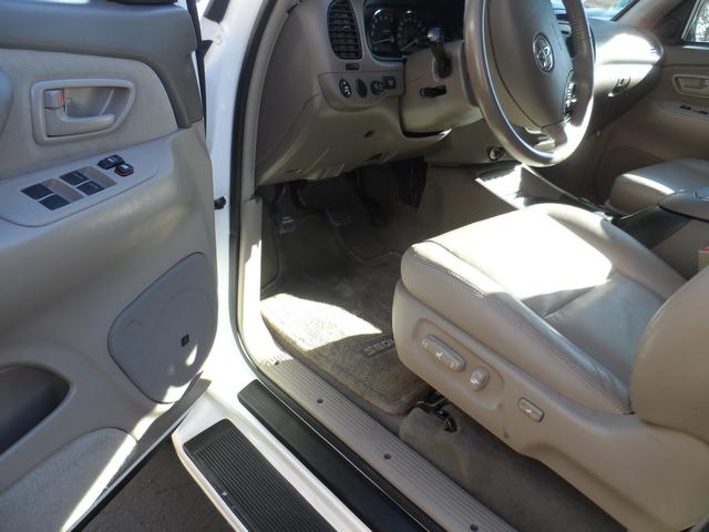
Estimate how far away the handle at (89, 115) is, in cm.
58.0
